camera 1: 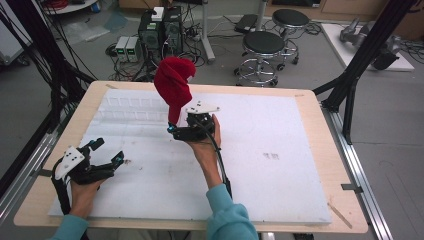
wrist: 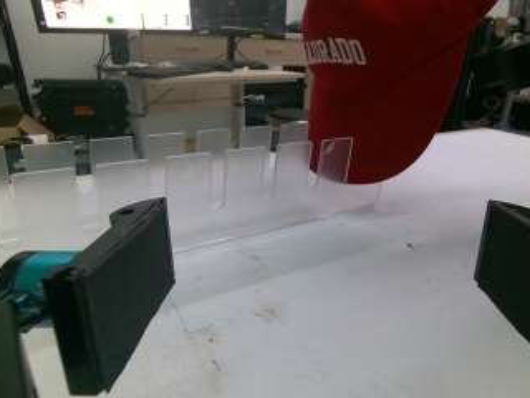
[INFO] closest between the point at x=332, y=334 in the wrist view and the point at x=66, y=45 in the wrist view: the point at x=332, y=334 in the wrist view
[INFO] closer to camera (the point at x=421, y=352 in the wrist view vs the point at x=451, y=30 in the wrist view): the point at x=421, y=352 in the wrist view
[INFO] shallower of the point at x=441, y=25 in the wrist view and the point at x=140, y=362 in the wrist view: the point at x=140, y=362 in the wrist view
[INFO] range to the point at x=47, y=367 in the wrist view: 0.165 m
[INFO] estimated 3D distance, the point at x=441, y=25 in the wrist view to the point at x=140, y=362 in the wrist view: 0.268 m
